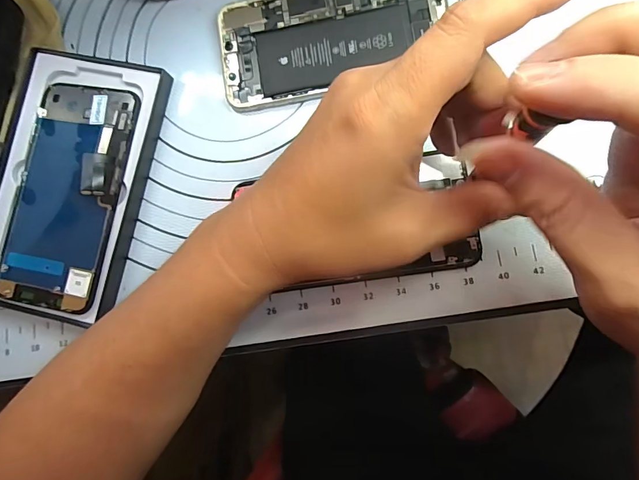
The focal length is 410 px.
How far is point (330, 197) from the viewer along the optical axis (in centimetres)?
15.0

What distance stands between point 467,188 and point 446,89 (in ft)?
0.142

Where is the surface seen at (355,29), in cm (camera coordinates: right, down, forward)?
(2.4, -13.5, 24.8)

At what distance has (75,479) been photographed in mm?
211

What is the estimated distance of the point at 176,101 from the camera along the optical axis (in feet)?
0.887

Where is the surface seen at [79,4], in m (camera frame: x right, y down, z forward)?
(-0.173, -0.170, 0.279)

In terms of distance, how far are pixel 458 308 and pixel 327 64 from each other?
170mm

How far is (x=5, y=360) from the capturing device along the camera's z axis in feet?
0.910

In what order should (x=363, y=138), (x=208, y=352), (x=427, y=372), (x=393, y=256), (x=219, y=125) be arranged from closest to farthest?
(x=363, y=138)
(x=393, y=256)
(x=208, y=352)
(x=219, y=125)
(x=427, y=372)

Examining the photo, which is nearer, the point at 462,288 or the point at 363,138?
the point at 363,138

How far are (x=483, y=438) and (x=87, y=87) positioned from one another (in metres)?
0.554

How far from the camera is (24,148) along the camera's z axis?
27.1 centimetres

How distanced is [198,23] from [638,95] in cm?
26.3

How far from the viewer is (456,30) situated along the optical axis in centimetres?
12.5

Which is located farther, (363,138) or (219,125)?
(219,125)

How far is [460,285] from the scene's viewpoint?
0.242 metres

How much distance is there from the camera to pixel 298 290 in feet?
0.834

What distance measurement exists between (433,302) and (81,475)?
0.661ft

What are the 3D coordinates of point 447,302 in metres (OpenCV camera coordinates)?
(0.076, 0.036, 0.243)

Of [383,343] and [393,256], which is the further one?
[383,343]

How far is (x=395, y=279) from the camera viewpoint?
0.812 ft

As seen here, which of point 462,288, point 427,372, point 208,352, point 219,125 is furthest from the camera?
point 427,372
